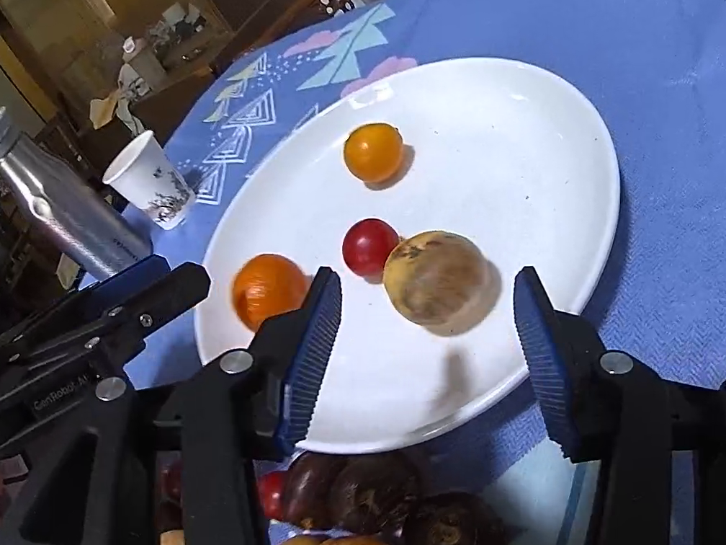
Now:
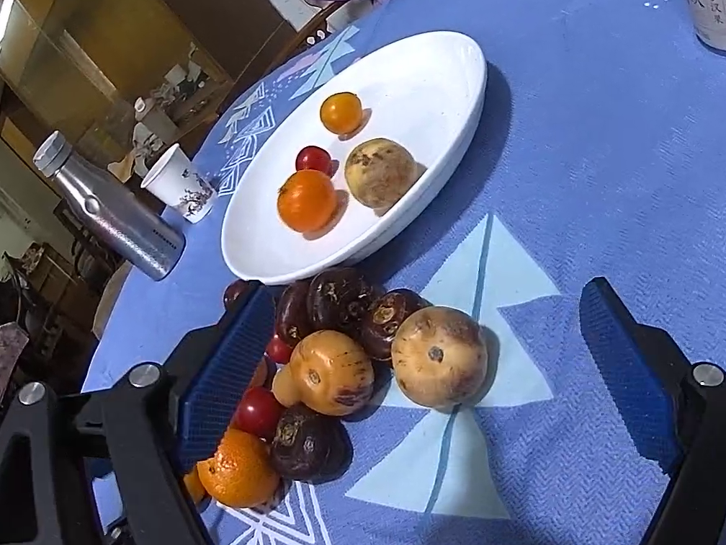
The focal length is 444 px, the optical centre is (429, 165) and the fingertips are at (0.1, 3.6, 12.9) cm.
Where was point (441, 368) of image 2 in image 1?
out of view
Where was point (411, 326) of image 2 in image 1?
out of view
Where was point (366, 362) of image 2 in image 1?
out of view
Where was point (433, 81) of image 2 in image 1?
[507, 132]
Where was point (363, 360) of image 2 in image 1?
out of view
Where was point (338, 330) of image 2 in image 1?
[376, 541]
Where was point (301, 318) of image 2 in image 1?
[322, 506]
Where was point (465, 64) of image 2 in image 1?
[566, 127]
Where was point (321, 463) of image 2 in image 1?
out of view
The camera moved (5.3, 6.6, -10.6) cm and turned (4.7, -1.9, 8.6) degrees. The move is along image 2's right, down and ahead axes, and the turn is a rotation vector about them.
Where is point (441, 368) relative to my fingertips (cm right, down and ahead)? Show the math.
Match in image 1: out of view, so can't triangulate
Depth by eye ≈ 16.9 cm
Right of the camera ≈ 0.5 cm
Down from the camera ≈ 8.3 cm
From the fingertips = (right, down, depth) − fingertips = (0.5, 8.3, 16.9) − (0.1, 3.6, 12.9) = (0.4, 4.7, 4.0) cm
Between the fingers? no
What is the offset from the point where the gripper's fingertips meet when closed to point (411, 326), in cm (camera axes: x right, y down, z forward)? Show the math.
Match in image 1: out of view, so can't triangulate
Depth by eye ≈ 18.2 cm
Right of the camera ≈ -0.8 cm
Down from the camera ≈ 6.9 cm
From the fingertips = (right, down, depth) − fingertips = (-0.8, 6.9, 18.2) − (0.1, 3.6, 12.9) = (-0.9, 3.3, 5.3) cm
Between the fingers? no
